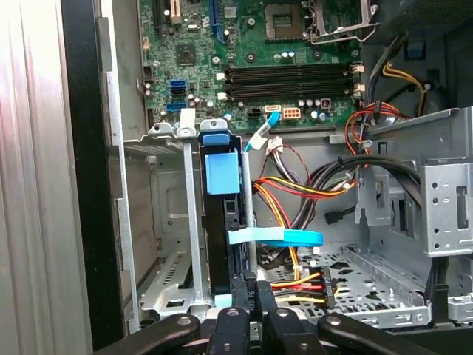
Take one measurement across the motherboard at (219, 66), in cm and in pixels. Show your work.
Real size ≈ 23.5 cm
Opposite edges: (143, 66), (361, 66)
Size in the image = 361 - 143 = 218 px
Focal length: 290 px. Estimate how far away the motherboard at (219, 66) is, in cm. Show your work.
Distance from the camera = focal length × real size / size in the image = 290 × 23.5 / 218 = 31.3 cm
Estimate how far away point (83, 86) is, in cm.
16.8
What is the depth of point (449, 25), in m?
0.307
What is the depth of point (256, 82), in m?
0.324
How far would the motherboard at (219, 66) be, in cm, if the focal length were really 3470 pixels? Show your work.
Distance from the camera = focal length × real size / size in the image = 3470 × 23.5 / 218 = 374.1 cm
